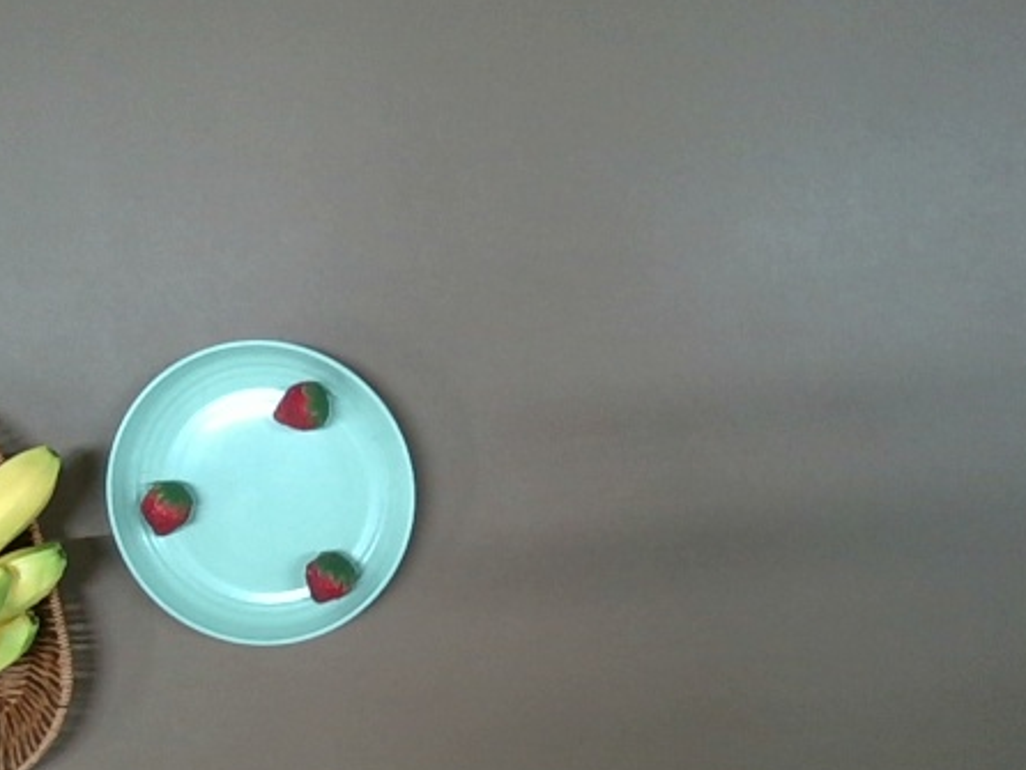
the plate seen at (258, 499) est. width:
20 cm
